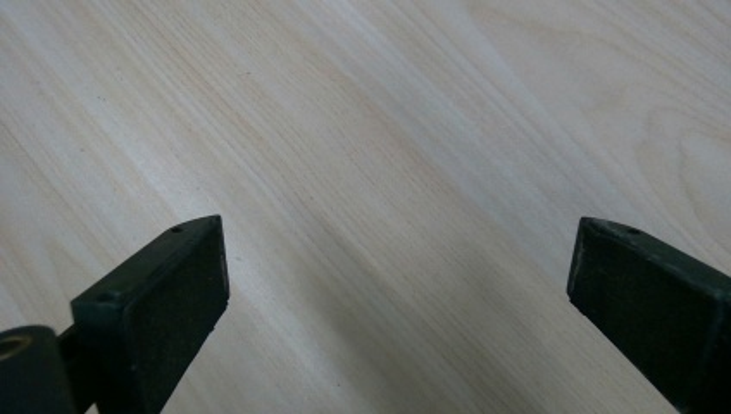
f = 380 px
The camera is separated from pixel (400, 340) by 12.7 cm.
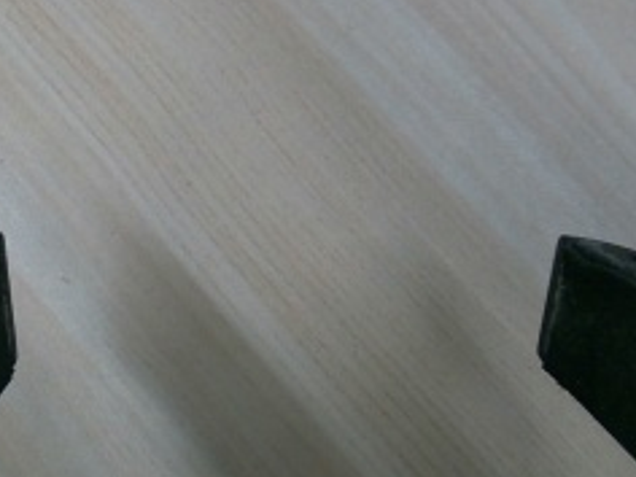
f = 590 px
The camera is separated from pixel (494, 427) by 12.5 cm.
